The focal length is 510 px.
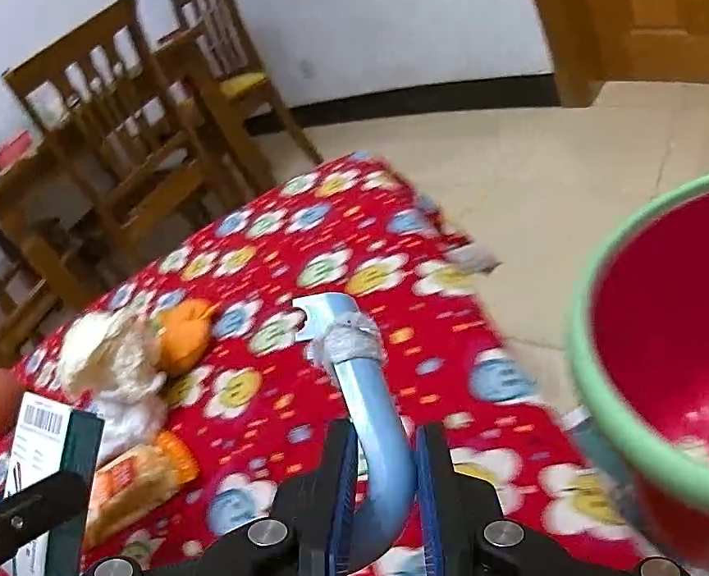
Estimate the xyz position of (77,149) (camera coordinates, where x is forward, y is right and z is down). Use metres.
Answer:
(1.129, -0.712, -0.355)

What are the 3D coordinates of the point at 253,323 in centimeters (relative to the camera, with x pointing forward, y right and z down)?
(34.7, -7.0, 2.4)

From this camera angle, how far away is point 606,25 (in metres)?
1.40

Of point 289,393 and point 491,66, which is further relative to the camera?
point 491,66

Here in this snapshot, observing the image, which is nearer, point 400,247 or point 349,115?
point 400,247

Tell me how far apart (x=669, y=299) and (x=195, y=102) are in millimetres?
1501

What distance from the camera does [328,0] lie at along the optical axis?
178.4 centimetres

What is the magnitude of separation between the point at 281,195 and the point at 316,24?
68.82 inches

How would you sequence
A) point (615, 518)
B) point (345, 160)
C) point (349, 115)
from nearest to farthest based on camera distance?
1. point (615, 518)
2. point (345, 160)
3. point (349, 115)

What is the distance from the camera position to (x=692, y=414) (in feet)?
1.27

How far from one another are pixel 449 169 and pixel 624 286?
4.270 feet

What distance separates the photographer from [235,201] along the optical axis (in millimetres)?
1533

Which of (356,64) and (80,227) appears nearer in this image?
(80,227)

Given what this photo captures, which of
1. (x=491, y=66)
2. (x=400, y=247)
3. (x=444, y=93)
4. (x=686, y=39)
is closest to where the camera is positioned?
(x=400, y=247)

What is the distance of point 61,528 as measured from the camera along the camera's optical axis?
0.17m

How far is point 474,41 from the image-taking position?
1.58 meters

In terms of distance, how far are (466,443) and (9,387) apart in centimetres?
46.4

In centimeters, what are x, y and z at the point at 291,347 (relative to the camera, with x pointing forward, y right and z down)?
(30.7, -3.8, 3.6)

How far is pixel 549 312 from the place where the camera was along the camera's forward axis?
3.164 feet

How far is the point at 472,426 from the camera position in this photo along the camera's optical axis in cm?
21.2

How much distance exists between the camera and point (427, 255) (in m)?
0.32

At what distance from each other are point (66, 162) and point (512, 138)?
1307 mm

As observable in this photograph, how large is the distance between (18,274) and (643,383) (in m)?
2.23
